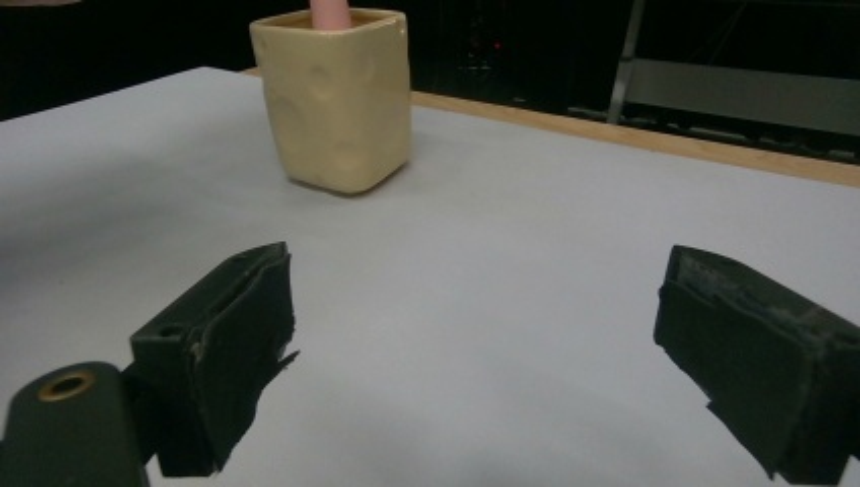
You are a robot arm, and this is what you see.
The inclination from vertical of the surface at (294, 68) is 3 degrees.
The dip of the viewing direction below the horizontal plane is 36 degrees.
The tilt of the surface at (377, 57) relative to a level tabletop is 89 degrees.
